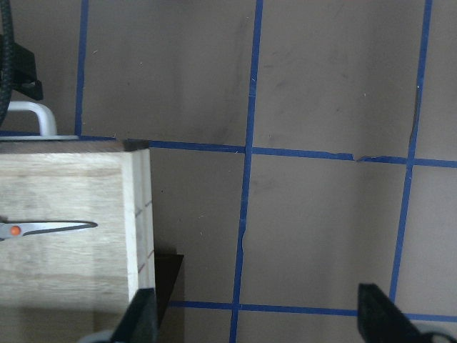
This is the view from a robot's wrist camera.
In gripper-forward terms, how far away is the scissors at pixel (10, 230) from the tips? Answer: Around 17.0 centimeters.
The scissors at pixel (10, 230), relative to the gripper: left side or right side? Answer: Left.
